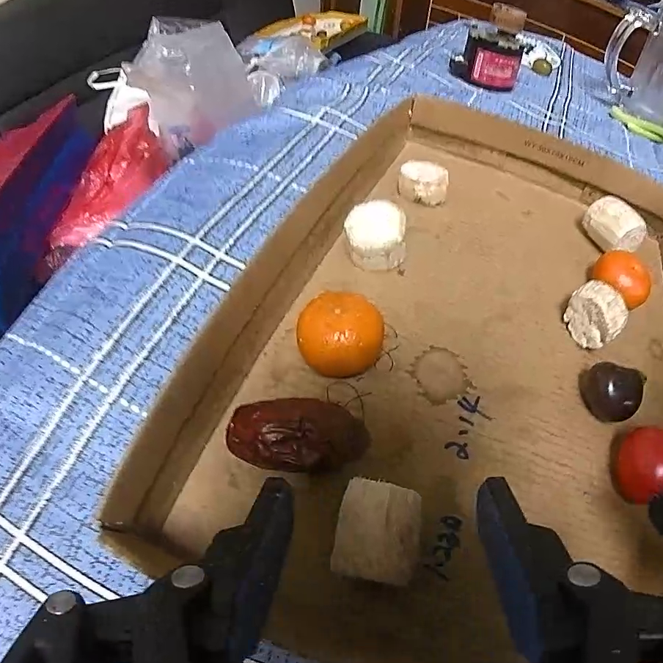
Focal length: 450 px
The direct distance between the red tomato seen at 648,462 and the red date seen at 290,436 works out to 0.13 meters.
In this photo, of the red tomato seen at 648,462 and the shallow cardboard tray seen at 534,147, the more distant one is the shallow cardboard tray.
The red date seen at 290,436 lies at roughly 0.14 meters from the camera.
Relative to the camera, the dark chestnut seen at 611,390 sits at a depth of 0.17 meters.
